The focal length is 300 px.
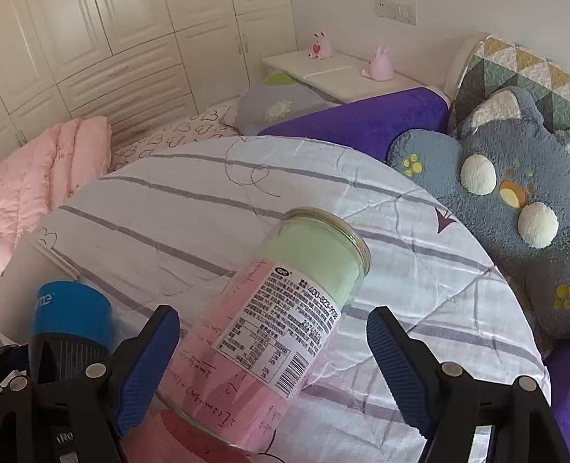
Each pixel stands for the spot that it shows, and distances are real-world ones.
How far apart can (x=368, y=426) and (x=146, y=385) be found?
0.418 feet

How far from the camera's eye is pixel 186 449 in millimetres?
95

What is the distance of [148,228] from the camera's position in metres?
0.27

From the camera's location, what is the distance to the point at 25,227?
1.957 ft

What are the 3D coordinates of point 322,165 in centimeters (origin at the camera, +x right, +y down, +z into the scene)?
(3.9, -6.8, 30.1)

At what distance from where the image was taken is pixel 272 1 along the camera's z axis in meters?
1.49

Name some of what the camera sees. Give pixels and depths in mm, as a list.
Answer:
- pink jar (277,328): 128 mm
- grey plush (518,203): 470 mm

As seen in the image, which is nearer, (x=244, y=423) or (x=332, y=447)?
(x=244, y=423)

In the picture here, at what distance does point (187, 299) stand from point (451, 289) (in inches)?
7.76

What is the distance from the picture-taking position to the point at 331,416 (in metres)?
0.15

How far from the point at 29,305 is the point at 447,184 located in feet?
2.45

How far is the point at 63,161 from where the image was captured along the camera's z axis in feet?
2.84

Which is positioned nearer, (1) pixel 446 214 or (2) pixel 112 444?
(2) pixel 112 444

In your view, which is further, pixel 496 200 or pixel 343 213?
pixel 496 200

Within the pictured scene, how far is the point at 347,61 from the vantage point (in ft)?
4.19

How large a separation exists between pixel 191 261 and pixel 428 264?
189 mm

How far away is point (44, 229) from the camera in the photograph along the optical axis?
0.960 ft

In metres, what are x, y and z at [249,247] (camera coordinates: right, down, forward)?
(-0.029, 0.013, 0.241)
